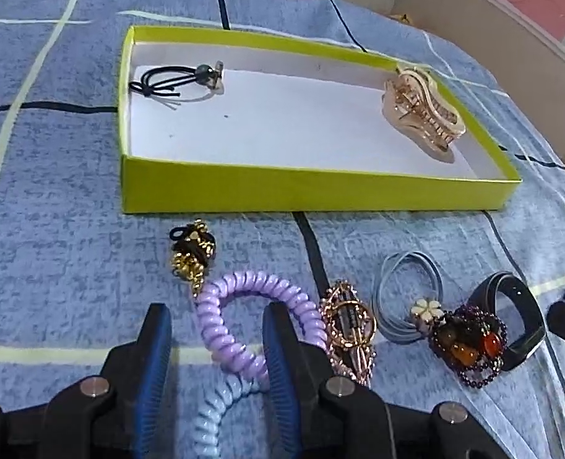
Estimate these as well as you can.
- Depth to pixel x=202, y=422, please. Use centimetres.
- 12.1 centimetres
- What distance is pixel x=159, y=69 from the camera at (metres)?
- 0.245 metres
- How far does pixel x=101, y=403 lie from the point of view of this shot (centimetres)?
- 6.7 centimetres
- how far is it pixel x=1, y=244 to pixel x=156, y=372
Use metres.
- 0.106 metres
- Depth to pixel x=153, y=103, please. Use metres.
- 0.221 metres
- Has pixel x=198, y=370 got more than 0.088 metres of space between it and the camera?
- yes
